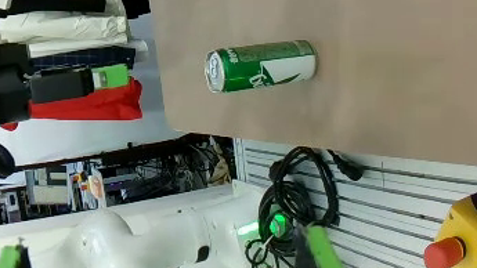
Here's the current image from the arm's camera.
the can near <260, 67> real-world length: 14.0cm.
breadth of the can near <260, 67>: 5.1cm.
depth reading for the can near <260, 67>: 56.9cm.
